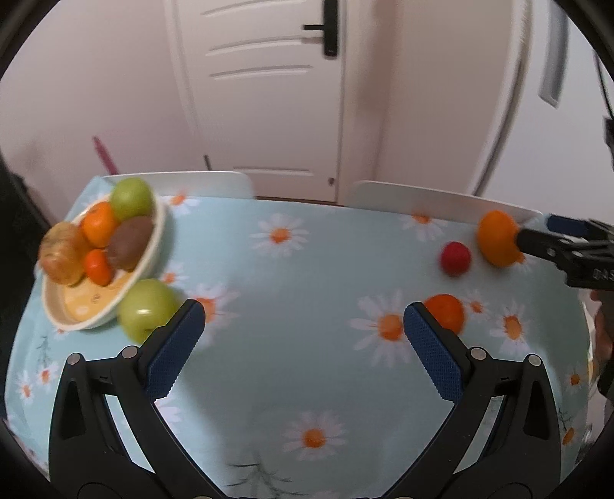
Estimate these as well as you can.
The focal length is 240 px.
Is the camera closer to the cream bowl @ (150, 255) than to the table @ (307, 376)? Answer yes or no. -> no
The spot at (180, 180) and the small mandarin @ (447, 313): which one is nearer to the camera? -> the small mandarin @ (447, 313)
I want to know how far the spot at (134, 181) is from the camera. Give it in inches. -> 7.9 in, roughly.
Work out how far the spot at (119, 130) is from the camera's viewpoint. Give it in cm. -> Roughly 63.4 cm from the viewpoint.
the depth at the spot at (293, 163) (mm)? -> The camera is 1208 mm from the spot at (293, 163).
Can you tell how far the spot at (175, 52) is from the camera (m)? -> Around 0.740 m.
